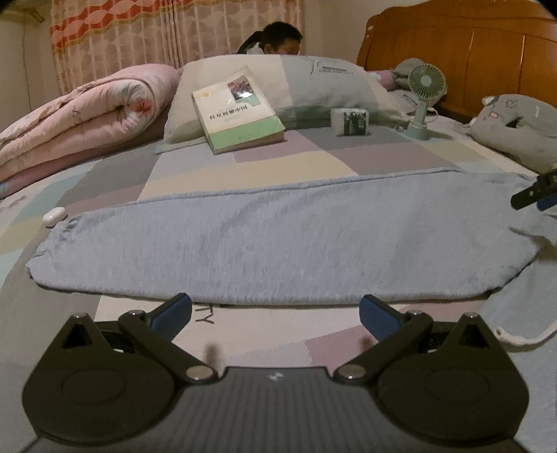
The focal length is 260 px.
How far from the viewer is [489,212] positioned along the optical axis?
0.279m

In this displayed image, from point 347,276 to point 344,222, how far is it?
8.3cm

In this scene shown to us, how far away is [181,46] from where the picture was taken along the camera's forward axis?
5.542 ft

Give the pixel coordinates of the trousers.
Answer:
[279, 240]

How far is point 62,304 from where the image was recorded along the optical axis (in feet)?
0.651

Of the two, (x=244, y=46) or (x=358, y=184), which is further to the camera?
(x=244, y=46)

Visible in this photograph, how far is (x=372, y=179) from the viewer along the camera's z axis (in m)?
0.363

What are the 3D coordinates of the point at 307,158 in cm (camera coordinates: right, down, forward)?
(5.9, -14.2, 46.3)

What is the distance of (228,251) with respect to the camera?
257mm

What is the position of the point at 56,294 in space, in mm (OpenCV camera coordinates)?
(-246, 67, 208)

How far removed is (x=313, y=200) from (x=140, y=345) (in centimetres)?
28.2

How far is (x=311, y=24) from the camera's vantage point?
1.877m

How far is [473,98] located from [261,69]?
830 mm

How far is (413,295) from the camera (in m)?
0.189

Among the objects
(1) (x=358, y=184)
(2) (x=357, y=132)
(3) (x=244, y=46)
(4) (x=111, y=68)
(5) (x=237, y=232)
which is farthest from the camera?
(4) (x=111, y=68)

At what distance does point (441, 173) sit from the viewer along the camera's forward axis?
13.96 inches

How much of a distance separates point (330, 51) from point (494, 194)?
7.839ft
